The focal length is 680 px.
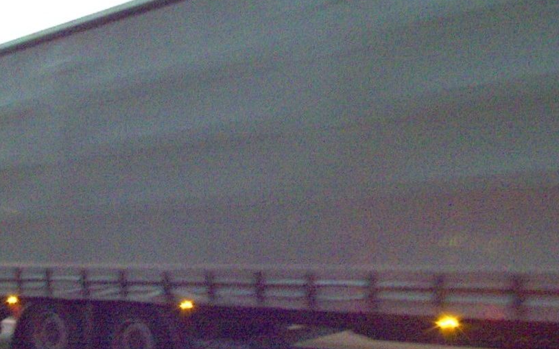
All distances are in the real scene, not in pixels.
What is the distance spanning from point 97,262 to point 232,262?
1.71 metres

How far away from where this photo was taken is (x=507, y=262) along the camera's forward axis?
5.27 meters

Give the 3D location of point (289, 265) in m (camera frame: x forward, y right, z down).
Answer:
(6.06, 0.07, 0.77)

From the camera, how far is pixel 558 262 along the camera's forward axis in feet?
16.8

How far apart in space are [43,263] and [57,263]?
0.79 ft

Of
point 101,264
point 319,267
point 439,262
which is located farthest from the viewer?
point 101,264

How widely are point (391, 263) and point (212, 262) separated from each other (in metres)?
1.69

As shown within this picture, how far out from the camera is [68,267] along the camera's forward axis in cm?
734

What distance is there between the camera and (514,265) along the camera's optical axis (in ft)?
17.2

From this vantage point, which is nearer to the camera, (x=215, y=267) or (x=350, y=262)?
(x=350, y=262)

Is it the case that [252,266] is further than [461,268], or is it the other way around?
[252,266]

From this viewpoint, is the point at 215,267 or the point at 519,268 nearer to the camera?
the point at 519,268

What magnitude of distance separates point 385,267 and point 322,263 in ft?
1.77

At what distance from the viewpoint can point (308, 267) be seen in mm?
5962

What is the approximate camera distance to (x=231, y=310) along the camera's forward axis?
21.0ft

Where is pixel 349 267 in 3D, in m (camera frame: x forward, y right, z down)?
(5.79, 0.55, 0.74)

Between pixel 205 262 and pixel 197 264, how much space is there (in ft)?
0.29

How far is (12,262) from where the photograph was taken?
779cm

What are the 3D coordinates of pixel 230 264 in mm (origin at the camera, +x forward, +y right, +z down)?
(6331, -449, 803)

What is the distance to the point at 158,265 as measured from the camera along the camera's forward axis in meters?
6.71

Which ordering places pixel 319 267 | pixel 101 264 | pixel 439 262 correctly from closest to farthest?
pixel 439 262, pixel 319 267, pixel 101 264

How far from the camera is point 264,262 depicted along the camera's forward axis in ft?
20.3

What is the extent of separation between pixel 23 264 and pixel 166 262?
2164 millimetres
